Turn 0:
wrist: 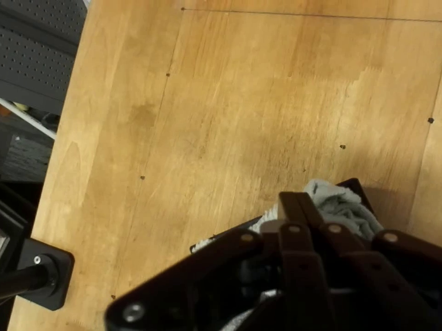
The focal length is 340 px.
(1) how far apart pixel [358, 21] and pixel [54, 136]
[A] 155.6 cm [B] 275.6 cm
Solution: A
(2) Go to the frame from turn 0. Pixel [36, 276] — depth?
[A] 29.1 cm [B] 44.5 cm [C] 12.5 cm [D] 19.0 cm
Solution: B
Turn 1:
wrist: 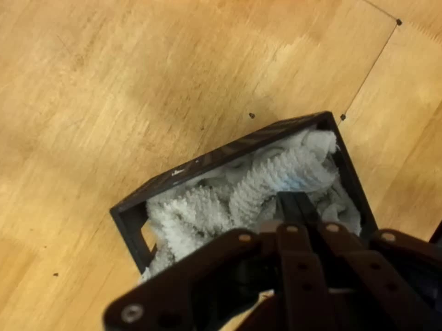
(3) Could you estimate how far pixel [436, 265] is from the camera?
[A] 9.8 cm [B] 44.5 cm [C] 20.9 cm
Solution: A
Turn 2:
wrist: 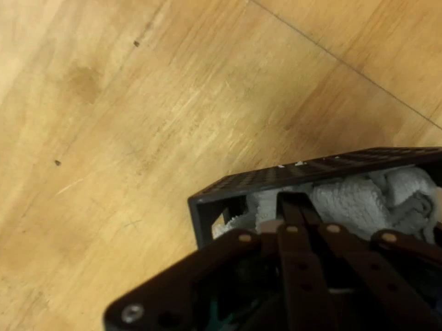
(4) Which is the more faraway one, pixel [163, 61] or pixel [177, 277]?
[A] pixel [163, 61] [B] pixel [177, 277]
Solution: A
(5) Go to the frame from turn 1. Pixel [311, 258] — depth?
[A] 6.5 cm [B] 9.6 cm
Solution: B
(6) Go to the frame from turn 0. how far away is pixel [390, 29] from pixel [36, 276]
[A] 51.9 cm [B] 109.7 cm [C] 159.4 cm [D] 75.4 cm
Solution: A
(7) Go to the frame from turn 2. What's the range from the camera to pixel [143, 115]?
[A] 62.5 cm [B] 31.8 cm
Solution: B
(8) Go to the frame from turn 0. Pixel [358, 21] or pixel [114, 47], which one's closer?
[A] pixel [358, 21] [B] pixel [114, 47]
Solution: A
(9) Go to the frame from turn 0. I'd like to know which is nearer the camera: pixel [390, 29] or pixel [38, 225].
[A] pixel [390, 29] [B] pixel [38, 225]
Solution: A
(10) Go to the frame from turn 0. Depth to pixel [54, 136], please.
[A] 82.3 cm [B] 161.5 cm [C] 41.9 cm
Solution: B
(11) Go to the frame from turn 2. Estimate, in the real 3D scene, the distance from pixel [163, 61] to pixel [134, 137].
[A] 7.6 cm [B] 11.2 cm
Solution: A
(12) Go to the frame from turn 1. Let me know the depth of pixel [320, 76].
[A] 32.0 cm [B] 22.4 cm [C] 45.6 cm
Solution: A
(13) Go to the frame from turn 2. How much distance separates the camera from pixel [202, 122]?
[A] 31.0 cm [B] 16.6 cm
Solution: A
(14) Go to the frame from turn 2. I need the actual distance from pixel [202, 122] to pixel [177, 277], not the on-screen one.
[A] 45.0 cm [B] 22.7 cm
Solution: B
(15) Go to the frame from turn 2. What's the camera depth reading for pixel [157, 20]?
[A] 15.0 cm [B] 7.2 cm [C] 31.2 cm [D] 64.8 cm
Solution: C
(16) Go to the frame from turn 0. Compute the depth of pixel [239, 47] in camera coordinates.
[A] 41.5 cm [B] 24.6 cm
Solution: A
